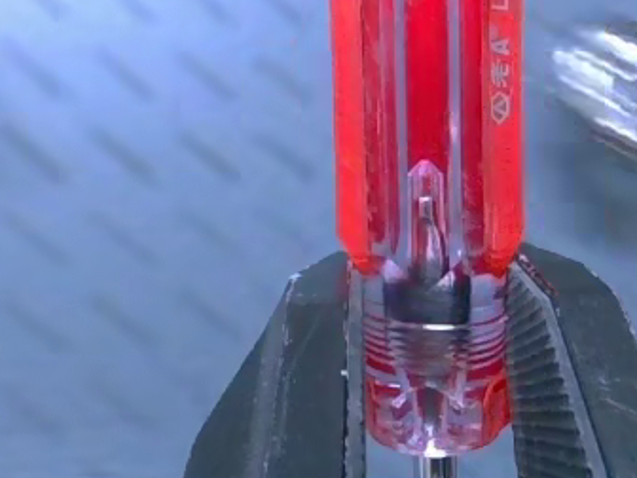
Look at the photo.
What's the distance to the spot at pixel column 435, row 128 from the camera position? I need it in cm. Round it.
9 centimeters
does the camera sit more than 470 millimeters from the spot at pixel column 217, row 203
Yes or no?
no
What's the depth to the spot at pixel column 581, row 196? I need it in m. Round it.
0.29 meters
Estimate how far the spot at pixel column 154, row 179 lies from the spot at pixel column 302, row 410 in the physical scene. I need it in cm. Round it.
19 centimeters
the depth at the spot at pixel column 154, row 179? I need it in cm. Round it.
25 centimeters
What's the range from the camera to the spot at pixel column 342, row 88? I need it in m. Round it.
0.09 meters
